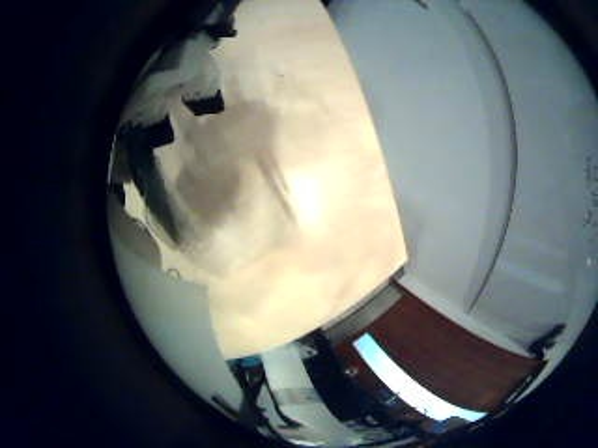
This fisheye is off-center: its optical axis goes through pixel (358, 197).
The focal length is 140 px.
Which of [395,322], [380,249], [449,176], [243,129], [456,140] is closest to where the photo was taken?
[243,129]

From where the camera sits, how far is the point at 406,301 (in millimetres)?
1165

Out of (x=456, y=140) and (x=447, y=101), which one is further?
(x=456, y=140)

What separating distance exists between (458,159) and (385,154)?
0.445 metres

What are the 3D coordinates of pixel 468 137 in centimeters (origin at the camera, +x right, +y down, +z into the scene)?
(41.3, -22.8, 41.5)

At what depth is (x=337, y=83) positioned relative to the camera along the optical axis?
0.459 ft

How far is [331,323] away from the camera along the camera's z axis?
1.100m

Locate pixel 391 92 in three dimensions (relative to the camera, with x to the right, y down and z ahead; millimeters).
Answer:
(163, -521, 581)

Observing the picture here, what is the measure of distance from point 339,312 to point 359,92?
0.348 meters

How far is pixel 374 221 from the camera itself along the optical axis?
20.5 centimetres

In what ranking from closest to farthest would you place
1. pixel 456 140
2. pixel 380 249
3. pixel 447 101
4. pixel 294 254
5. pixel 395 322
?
pixel 294 254
pixel 380 249
pixel 447 101
pixel 456 140
pixel 395 322

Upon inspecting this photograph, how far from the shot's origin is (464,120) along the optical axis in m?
0.395

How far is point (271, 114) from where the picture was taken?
0.114 metres

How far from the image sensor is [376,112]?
0.729 metres

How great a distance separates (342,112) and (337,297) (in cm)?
26.7

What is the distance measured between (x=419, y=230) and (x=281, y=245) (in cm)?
94.3

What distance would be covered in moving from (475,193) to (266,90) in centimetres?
71.0

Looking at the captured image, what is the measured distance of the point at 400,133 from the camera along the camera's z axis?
26.53 inches

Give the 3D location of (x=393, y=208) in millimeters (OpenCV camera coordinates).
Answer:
(56, 17, 221)

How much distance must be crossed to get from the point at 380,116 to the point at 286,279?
831 mm

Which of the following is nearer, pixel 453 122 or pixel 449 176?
pixel 453 122

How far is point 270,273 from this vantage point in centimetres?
13.7

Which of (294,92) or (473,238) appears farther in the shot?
(473,238)
